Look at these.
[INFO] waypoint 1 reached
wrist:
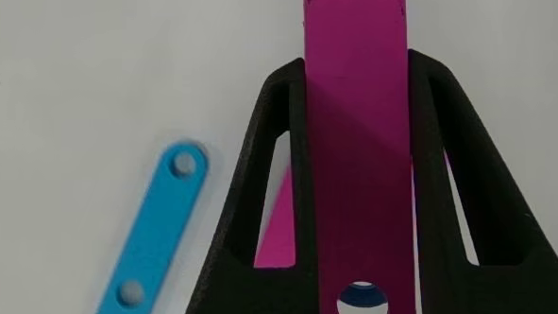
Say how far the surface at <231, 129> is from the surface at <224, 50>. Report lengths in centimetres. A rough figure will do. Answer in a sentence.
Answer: I get 3 cm.
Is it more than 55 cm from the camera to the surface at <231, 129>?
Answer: no
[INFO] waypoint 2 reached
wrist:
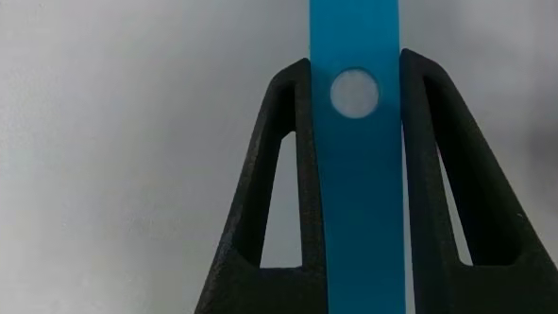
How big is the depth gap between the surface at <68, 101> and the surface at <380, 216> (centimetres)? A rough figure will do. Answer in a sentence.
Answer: The surface at <68, 101> is 2 cm farther back.
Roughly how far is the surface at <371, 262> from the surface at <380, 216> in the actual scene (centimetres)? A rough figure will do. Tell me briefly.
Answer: Roughly 1 cm in a straight line.
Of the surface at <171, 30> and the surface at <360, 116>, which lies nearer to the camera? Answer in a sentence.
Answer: The surface at <360, 116> is closer to the camera.
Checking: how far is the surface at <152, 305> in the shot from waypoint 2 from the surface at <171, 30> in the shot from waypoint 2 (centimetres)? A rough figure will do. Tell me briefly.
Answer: Approximately 6 cm.
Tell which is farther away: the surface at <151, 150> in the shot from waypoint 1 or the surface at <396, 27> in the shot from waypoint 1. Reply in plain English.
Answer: The surface at <151, 150> in the shot from waypoint 1, by depth.
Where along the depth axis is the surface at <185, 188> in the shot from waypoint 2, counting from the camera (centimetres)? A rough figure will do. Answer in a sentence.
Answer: That's 15 cm.
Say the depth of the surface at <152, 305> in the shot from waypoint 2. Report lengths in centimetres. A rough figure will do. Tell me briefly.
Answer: 15 cm or so.
